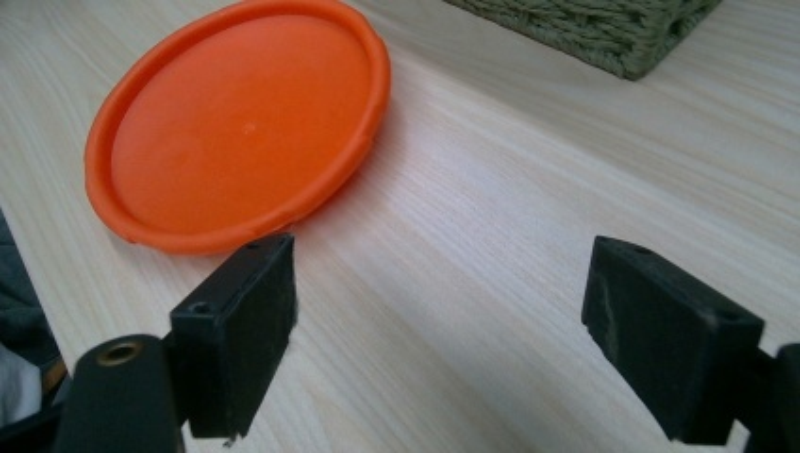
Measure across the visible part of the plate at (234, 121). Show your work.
Real size ~ 14.5 cm
Edge pixels: (89, 200), (386, 52)
Size in pixels = sqrt((386 - 89)**2 + (200 - 52)**2) = 332 px
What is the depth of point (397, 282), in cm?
15.5
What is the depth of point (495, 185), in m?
0.17
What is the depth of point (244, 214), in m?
0.17
